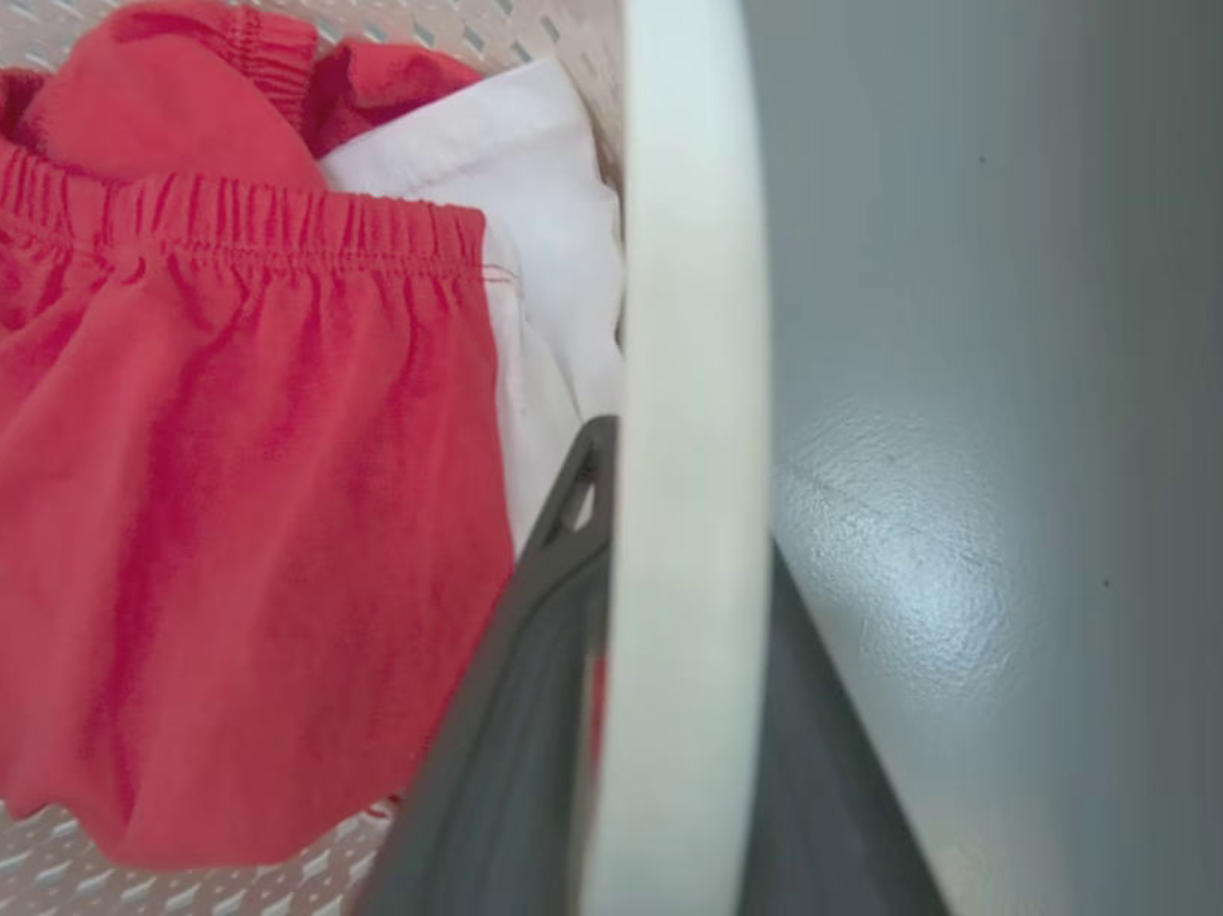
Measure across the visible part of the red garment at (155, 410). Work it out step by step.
Real span ≈ 17.1 cm
Edge pixels: (121, 860), (186, 1)
Apparent span = sqrt((186 - 121)^2 + (860 - 1)^2) = 861 px
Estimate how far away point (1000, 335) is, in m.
0.190
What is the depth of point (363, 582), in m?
0.128
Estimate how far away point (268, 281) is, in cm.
13.5
